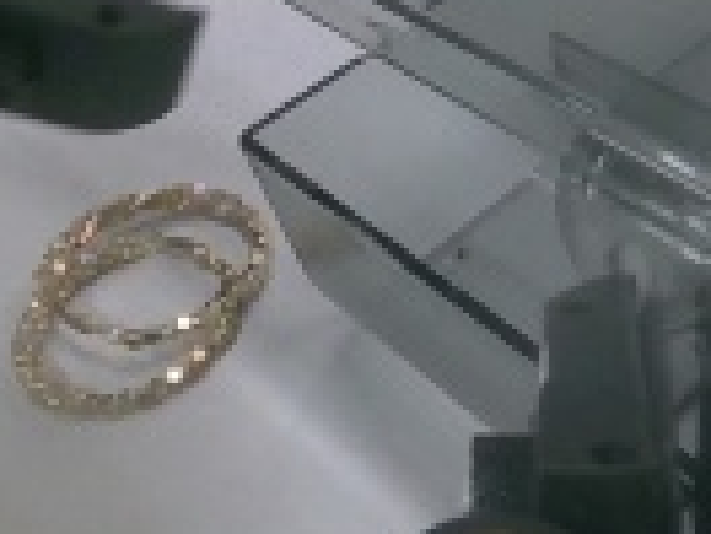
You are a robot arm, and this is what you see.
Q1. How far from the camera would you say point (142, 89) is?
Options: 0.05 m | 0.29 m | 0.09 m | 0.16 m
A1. 0.16 m

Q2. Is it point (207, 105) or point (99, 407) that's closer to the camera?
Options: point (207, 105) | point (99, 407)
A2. point (99, 407)

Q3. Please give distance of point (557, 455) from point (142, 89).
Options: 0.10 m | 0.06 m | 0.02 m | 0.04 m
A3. 0.10 m

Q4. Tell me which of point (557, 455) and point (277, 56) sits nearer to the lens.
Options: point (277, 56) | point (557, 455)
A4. point (557, 455)

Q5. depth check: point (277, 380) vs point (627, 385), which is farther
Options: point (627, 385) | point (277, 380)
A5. point (277, 380)

